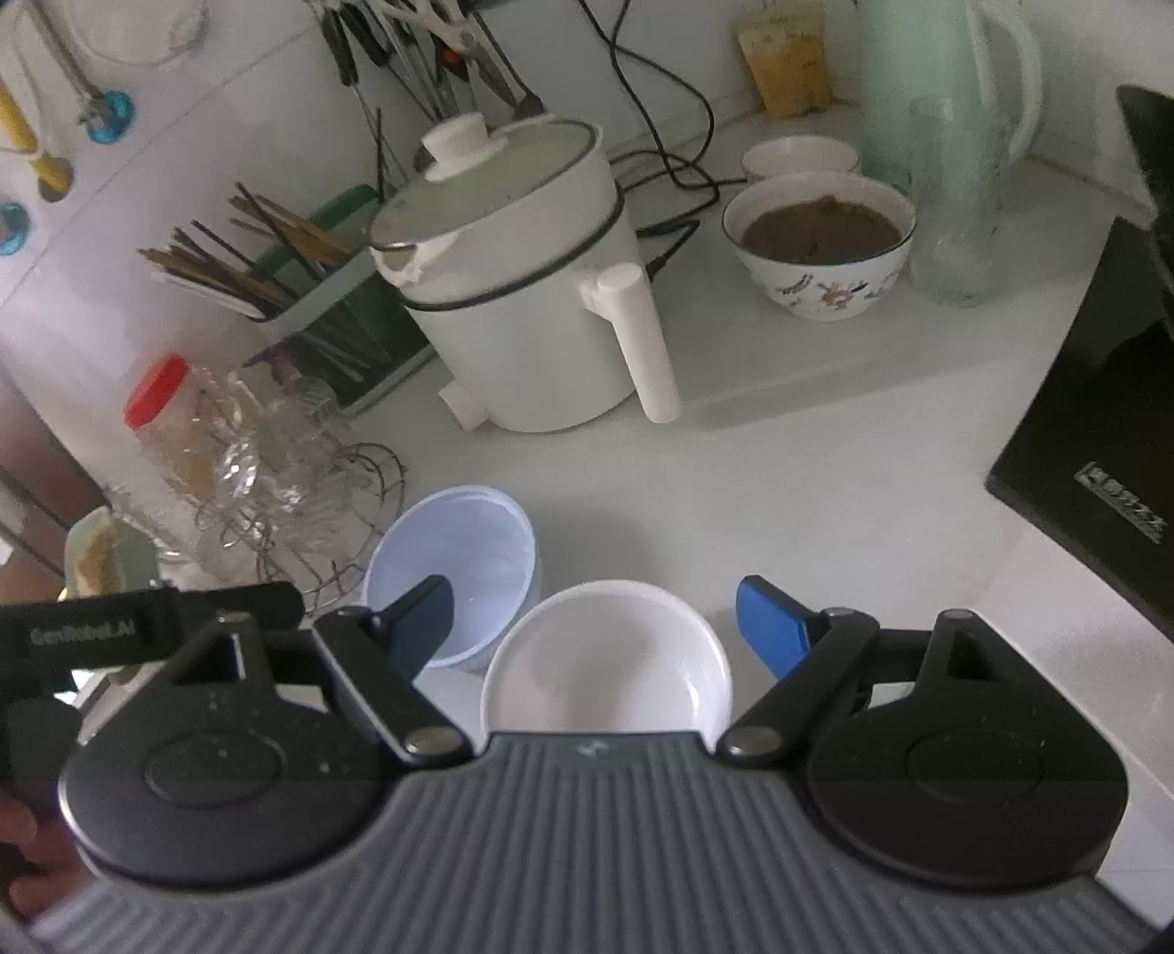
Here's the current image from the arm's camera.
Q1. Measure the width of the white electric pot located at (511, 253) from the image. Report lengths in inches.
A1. 6.0

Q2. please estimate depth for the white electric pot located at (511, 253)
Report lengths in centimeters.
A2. 28.4

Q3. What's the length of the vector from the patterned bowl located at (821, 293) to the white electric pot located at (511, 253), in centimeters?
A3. 20.8

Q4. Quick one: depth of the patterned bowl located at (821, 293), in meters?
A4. 0.337

